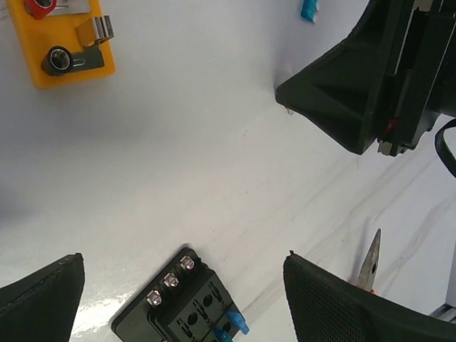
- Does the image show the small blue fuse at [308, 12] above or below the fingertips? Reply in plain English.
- In the image, the small blue fuse at [308, 12] is above the fingertips.
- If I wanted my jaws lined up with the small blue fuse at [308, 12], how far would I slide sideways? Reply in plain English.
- Lining my fingers up with the small blue fuse at [308, 12] takes a sideways move of 3.9in right.
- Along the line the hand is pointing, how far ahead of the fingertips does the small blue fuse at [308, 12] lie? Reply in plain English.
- Along where the gripper points, the separation between its tips and the small blue fuse at [308, 12] is 7.9in.
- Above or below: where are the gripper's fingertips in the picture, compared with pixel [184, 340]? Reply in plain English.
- In the picture, the gripper's fingertips are above pixel [184, 340].
